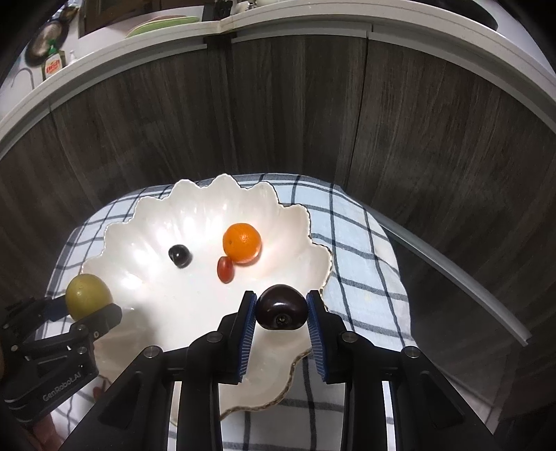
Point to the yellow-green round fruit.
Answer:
(87, 293)

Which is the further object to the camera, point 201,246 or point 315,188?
point 315,188

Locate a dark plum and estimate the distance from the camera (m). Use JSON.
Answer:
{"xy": [282, 308], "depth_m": 0.102}

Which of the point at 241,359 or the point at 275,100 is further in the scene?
the point at 275,100

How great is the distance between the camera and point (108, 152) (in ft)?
1.106

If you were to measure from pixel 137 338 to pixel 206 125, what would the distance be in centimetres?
52.9

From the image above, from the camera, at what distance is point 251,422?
143mm

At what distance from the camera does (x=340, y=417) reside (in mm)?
140

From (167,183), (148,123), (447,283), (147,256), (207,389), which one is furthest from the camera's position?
(167,183)

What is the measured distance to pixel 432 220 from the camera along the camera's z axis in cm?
29.9

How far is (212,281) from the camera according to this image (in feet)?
0.787

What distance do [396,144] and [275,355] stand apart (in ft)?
1.082

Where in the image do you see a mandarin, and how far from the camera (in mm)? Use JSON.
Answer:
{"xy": [242, 242], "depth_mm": 229}

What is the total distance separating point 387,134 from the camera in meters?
0.278

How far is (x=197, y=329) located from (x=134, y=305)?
0.309 feet

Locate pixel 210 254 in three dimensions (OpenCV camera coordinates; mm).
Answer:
(-90, 19, 264)

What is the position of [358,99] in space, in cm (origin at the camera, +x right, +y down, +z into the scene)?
(12.4, -22.5, 27.4)

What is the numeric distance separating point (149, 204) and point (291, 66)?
34.8cm

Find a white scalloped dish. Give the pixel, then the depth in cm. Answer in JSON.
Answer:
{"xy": [156, 312], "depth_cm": 21.1}

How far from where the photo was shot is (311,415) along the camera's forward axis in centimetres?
14.5

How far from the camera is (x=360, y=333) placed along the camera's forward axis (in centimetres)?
19.5
